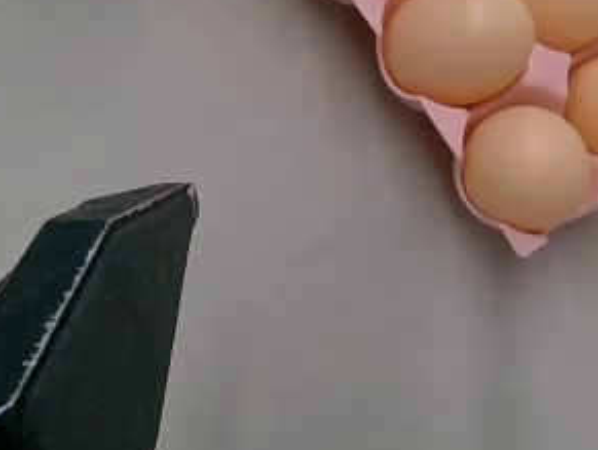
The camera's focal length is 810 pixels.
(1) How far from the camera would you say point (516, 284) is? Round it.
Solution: 26 centimetres
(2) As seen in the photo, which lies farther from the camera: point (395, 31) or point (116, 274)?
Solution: point (395, 31)
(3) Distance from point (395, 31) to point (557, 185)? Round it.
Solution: 7 centimetres
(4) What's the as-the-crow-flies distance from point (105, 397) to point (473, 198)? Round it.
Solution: 18 centimetres
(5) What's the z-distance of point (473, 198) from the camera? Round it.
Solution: 24 centimetres
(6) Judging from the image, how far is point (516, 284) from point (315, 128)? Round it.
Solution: 8 centimetres
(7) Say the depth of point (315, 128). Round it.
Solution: 26 centimetres
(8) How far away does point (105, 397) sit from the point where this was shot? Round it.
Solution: 7 centimetres
